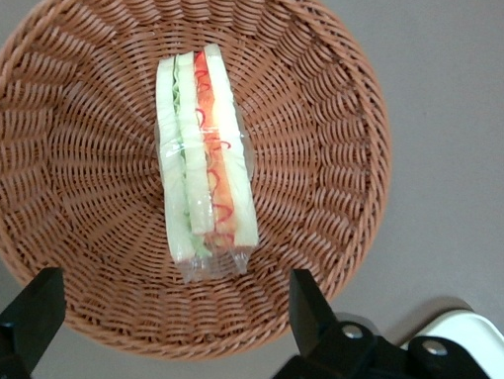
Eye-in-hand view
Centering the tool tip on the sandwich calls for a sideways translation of 1 cm right.
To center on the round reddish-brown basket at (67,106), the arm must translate left.
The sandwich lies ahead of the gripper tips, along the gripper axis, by 6 cm.
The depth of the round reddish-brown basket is 30 cm.
